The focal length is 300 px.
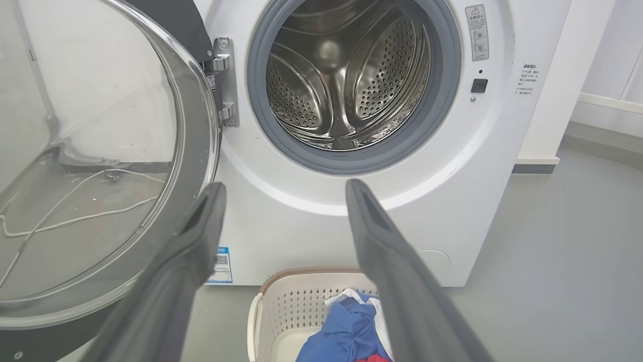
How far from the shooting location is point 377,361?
457 mm

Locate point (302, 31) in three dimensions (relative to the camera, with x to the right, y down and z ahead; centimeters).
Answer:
(-5.0, -39.2, 77.3)

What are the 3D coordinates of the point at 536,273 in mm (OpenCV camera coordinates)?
(553, 237, 806)

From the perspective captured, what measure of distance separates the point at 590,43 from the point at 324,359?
4.261 ft

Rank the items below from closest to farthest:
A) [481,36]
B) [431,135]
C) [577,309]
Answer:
[481,36], [431,135], [577,309]

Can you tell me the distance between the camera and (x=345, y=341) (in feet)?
1.695

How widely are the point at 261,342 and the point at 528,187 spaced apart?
1138 mm

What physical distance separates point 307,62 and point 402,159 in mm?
421

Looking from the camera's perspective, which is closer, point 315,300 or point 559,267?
point 315,300

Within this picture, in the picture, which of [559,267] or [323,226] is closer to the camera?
[323,226]

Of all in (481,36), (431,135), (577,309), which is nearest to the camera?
(481,36)

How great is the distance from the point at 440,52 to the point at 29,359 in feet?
2.135

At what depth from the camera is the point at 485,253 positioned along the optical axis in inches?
33.84

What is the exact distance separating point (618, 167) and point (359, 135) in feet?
4.705

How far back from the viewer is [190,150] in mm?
367

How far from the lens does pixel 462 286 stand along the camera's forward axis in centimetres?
76.0

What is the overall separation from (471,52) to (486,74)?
0.150ft

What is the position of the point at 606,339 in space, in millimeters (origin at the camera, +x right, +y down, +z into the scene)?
(597, 333, 647)

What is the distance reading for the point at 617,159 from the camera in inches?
55.20

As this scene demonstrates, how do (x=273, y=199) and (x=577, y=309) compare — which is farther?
(x=577, y=309)

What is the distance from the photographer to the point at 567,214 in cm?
103.2

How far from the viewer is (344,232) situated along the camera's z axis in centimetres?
61.6

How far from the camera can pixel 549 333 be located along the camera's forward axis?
65.6 cm
